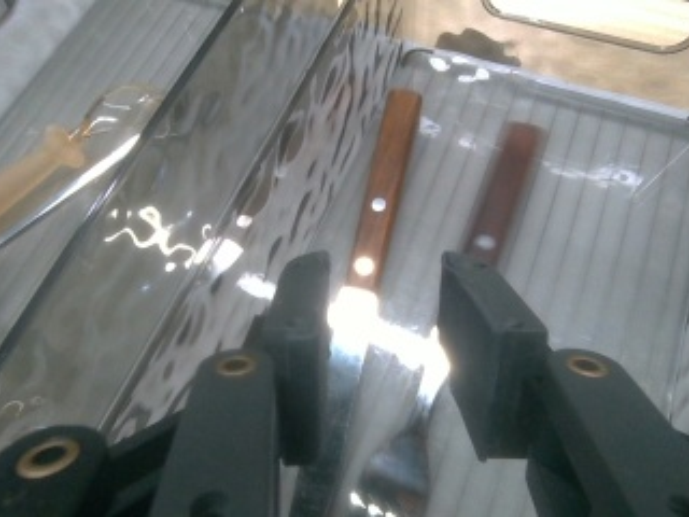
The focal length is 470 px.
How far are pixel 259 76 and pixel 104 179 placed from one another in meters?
0.093

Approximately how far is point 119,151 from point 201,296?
0.431 ft

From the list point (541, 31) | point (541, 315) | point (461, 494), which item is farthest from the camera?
point (541, 31)

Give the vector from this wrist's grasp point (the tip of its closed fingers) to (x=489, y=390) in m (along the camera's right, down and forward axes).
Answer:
(0.014, 0.014, -0.038)

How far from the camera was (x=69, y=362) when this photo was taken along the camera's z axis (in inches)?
5.54

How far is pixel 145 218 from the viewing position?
0.152 metres

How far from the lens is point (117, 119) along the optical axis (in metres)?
0.227

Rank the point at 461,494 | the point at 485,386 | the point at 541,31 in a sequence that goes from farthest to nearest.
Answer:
the point at 541,31, the point at 461,494, the point at 485,386

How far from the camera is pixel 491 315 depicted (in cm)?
7.6

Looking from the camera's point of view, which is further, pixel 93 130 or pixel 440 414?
pixel 93 130

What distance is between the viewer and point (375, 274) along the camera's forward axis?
7.48 inches

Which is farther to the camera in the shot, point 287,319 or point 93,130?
point 93,130

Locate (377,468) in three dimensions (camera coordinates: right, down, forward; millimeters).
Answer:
(12, 76, 169)

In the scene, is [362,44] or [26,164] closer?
[362,44]

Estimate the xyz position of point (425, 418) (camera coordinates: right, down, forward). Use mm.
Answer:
(30, 60, 174)

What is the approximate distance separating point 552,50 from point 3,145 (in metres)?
0.274

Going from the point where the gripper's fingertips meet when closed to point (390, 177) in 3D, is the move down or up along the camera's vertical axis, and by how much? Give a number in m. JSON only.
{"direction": "up", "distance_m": 0.041}

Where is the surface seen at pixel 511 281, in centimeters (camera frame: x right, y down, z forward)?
(6.8, 0.9, 19.2)

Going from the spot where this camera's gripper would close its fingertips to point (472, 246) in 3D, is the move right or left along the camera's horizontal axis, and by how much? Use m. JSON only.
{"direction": "right", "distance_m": 0.043}

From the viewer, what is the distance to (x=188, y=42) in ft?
0.840

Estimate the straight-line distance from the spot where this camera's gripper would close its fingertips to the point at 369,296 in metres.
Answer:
0.077

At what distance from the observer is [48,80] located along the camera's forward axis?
0.829 ft

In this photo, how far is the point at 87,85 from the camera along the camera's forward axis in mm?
249

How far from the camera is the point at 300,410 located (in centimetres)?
7.9

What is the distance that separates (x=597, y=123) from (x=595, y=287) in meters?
0.081

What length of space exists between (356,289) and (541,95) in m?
0.132

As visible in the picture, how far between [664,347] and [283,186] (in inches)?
6.09
